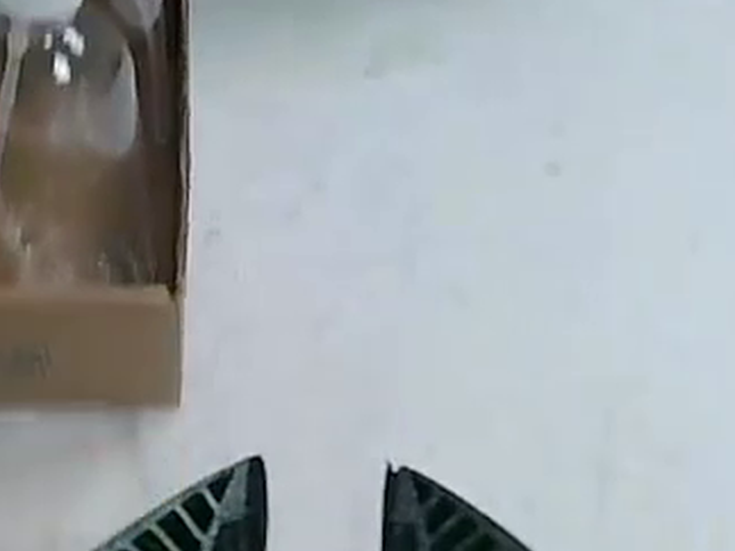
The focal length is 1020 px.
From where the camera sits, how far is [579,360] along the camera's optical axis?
0.32 metres

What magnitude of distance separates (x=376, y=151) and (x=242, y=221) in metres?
0.06

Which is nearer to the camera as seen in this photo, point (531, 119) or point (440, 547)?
point (440, 547)

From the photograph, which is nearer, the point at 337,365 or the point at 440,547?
the point at 440,547

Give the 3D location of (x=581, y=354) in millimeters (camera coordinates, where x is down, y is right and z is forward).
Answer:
(25, 67, 323)

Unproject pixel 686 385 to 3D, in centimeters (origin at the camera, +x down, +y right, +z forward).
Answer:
(3.5, 10.0, 32.2)

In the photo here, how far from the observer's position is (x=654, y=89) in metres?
0.42

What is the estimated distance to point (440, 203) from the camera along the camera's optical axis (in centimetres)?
35.2

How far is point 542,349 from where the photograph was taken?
321 mm

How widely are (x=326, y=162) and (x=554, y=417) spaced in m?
0.12

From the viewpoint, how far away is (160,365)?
0.919 ft

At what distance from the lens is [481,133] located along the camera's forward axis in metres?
0.38

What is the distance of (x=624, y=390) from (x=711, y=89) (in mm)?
165

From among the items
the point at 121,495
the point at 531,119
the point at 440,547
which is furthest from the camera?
the point at 531,119

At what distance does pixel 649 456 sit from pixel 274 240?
13.3 cm

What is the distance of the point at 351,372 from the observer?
0.993ft

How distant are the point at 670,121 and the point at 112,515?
0.26 m

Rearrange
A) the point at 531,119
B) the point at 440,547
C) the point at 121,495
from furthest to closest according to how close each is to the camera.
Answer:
the point at 531,119
the point at 121,495
the point at 440,547

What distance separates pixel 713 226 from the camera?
37.3 cm

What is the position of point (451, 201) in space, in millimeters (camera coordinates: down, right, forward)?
(-25, 29, 354)

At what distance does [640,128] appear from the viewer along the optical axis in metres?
0.40

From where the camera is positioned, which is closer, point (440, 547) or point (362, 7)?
point (440, 547)

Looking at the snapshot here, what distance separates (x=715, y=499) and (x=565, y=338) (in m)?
0.07
